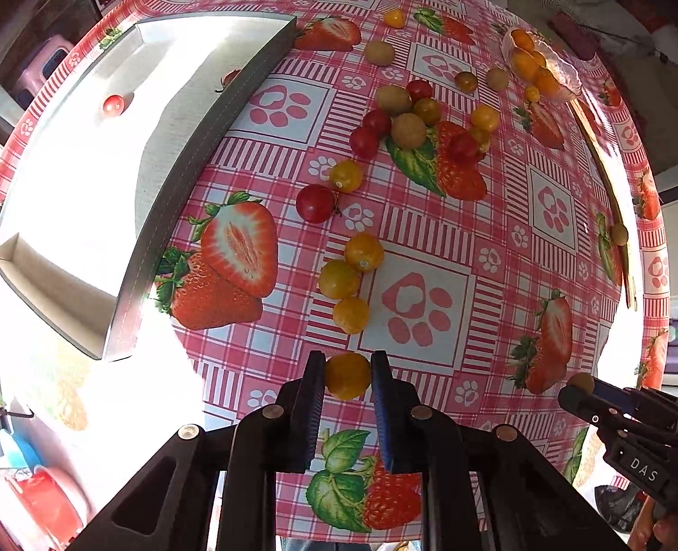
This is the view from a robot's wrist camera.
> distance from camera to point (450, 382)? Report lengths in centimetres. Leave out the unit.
15.8
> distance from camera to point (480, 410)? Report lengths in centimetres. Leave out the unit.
15.7
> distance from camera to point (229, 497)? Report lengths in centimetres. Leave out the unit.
4.2
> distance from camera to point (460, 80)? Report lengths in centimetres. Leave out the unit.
19.0
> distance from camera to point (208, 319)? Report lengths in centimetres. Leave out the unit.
14.7
